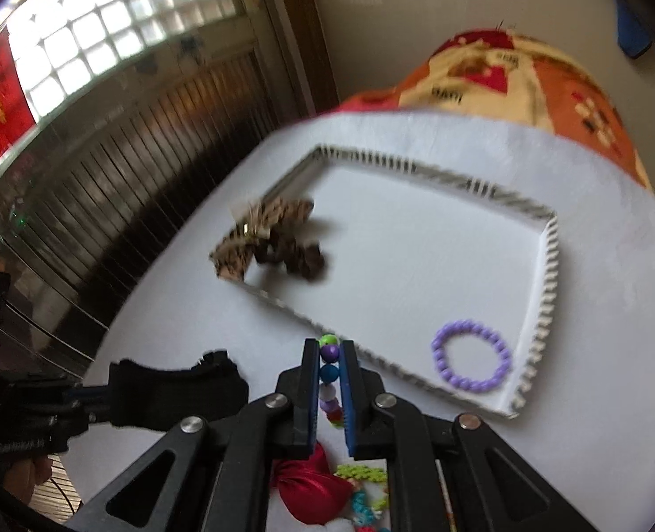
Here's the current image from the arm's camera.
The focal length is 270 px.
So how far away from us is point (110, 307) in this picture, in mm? Looks like 384 millimetres.
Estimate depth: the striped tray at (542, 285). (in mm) It's about 200 millimetres away.
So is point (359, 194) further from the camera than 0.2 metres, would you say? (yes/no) Yes.
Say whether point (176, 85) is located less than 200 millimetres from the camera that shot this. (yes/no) No.
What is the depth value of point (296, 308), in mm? Somewhere near 264 millimetres.
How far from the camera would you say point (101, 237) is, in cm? Roughly 34.5 centimetres from the viewpoint.
